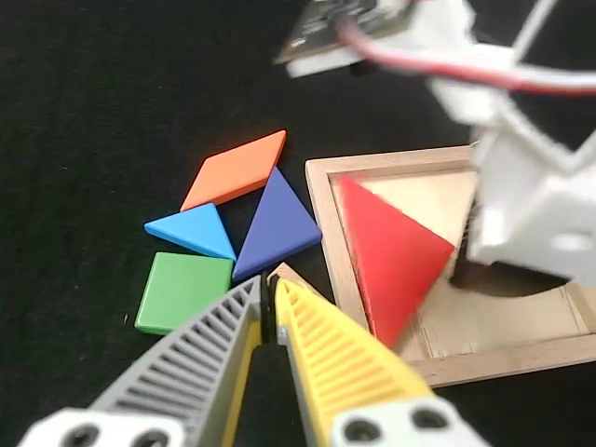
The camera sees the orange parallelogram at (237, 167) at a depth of 0.21 m.
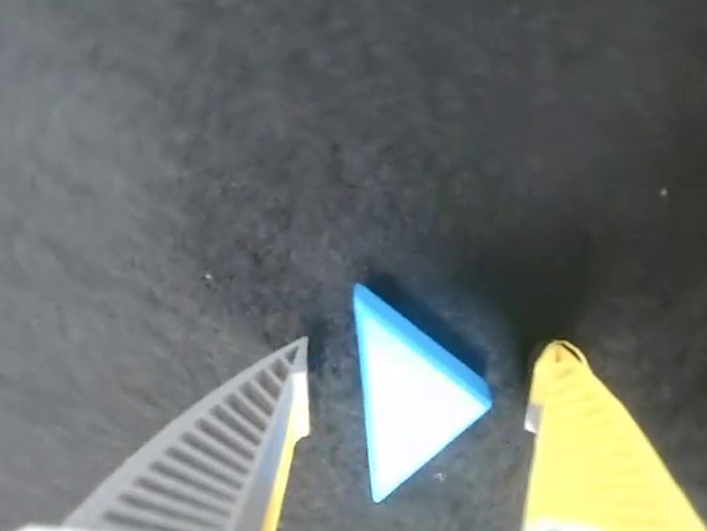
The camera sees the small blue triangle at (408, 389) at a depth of 0.11 m.
